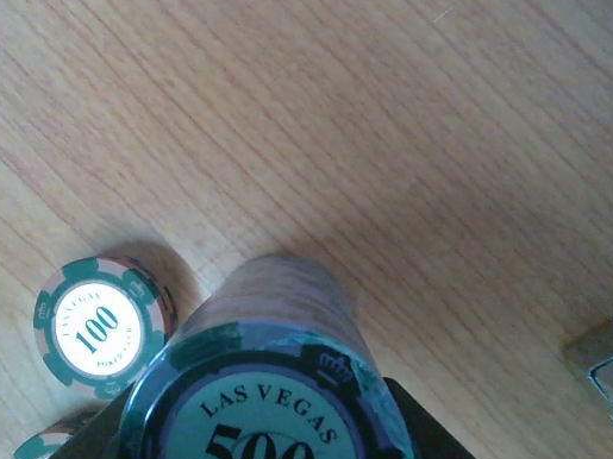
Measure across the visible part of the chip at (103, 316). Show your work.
Actual size ≈ 4.0 cm
Edge pixels: (50, 370), (149, 271)
Size in pixels = √((149 - 50)² + (370 - 271)²) = 140 px
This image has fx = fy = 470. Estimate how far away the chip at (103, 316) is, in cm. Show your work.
Distance = focal length × actual size / size in pixels = 470 × 4.0 / 140 = 13.4 cm
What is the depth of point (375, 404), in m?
0.069
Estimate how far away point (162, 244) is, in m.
0.137
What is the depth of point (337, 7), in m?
0.124
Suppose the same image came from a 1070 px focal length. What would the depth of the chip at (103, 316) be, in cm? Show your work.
Distance = focal length × actual size / size in pixels = 1070 × 4.0 / 140 = 30.6 cm
